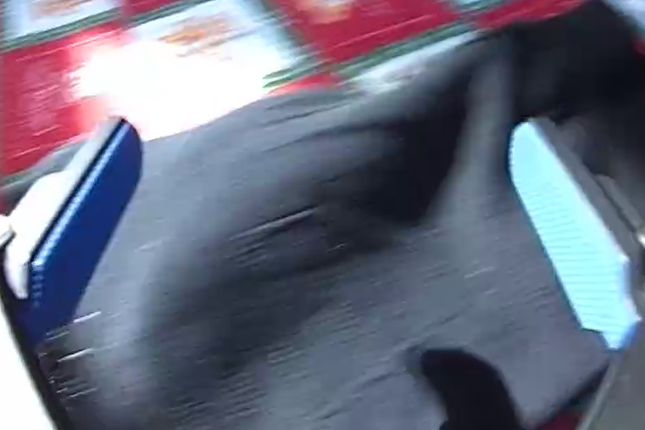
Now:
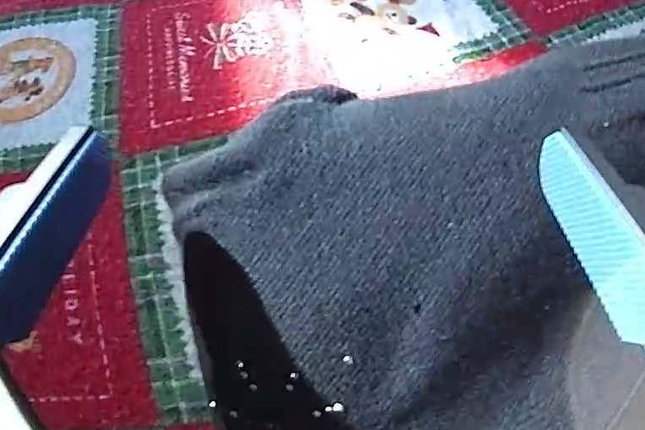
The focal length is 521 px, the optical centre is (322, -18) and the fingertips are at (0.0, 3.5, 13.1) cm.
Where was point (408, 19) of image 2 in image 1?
[223, 57]
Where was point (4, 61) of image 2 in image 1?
out of view
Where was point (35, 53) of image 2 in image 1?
out of view
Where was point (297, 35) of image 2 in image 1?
[129, 76]
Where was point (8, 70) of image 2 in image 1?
out of view
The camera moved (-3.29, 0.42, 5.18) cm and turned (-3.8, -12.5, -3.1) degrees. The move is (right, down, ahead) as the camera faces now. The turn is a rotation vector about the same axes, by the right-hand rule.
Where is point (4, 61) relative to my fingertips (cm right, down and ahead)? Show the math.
Same point in image 1: out of view, so can't triangulate
Depth by eye ≈ 20.4 cm
Right of the camera ≈ -14.5 cm
Down from the camera ≈ 3.6 cm
Offset = (right, down, depth) - fingertips = (-14.5, 3.6, 20.4) - (0.0, 3.5, 13.1) = (-14.5, 0.1, 7.3) cm
Between the fingers? no
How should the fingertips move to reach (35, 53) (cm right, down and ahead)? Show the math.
Same point in image 1: out of view, so can't triangulate
Depth by eye ≈ 21.0 cm
Right of the camera ≈ -13.1 cm
Down from the camera ≈ 3.3 cm
Offset = (right, down, depth) - fingertips = (-13.1, 3.3, 21.0) - (0.0, 3.5, 13.1) = (-13.1, -0.2, 7.9) cm
Between the fingers? no
